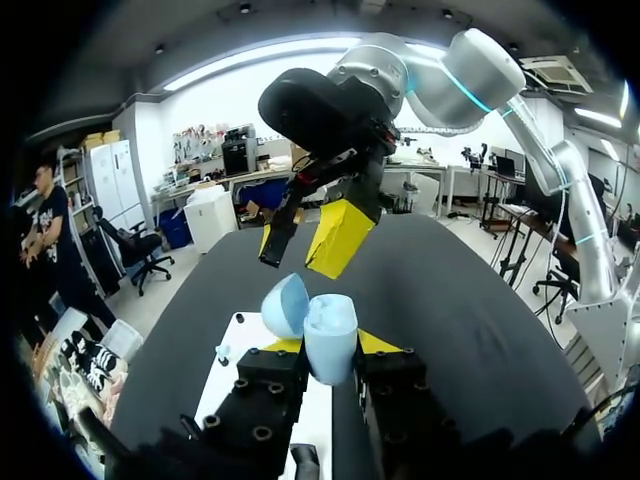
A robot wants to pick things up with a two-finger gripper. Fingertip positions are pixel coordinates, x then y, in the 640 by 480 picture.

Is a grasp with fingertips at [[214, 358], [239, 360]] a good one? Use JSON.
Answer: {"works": true}

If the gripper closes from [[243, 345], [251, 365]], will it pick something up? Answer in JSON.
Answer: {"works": false, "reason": "misses"}

